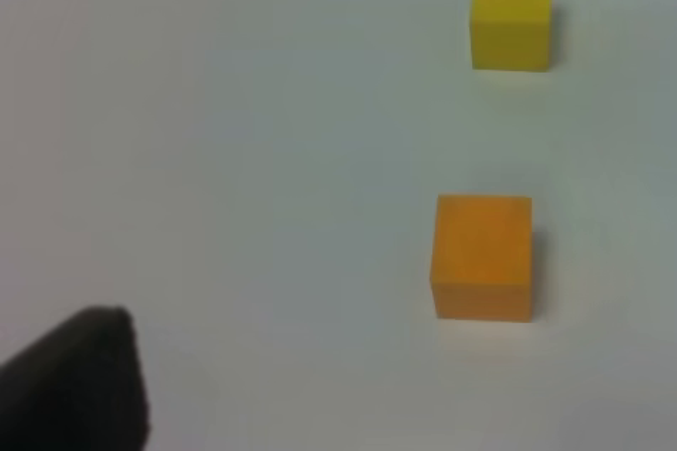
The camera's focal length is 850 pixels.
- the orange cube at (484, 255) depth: 35.0 cm
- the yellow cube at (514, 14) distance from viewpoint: 42.3 cm
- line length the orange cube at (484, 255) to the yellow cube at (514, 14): 13.1 cm
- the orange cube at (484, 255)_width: 4.1 cm
